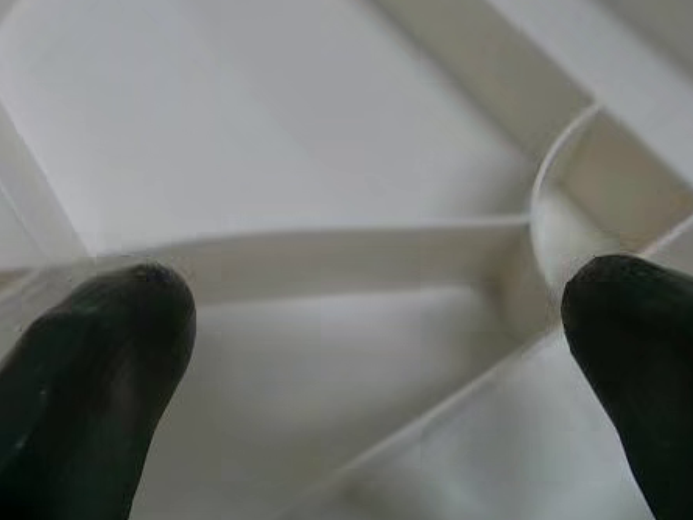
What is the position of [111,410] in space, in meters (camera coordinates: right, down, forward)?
(-0.026, 0.016, 0.069)

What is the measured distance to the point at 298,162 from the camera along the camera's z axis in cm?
14.6

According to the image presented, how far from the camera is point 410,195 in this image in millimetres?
140

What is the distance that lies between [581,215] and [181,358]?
0.092 metres

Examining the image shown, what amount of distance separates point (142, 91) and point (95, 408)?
0.112 m

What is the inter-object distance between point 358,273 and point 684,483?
7.5 centimetres

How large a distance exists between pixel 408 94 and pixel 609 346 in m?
0.086

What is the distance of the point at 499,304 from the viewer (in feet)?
0.431

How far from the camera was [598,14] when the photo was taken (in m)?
0.155

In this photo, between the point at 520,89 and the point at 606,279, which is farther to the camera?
the point at 520,89

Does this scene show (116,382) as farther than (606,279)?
No

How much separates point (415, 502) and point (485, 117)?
3.40 inches

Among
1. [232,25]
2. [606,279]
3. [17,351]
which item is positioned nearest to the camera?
[17,351]

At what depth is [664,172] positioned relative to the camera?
12.4 cm

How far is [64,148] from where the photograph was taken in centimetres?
15.1

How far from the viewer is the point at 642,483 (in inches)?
3.18

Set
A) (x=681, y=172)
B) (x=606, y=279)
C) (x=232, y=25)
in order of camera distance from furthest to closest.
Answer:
(x=232, y=25)
(x=681, y=172)
(x=606, y=279)

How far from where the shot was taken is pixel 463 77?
153 mm

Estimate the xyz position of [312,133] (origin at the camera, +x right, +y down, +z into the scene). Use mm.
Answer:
(-8, -30, 149)

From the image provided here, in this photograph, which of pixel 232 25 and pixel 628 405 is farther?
pixel 232 25

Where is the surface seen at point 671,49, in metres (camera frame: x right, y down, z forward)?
(0.077, -0.050, 0.151)

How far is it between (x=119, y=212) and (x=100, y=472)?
0.087 meters

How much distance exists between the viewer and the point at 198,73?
15.8cm
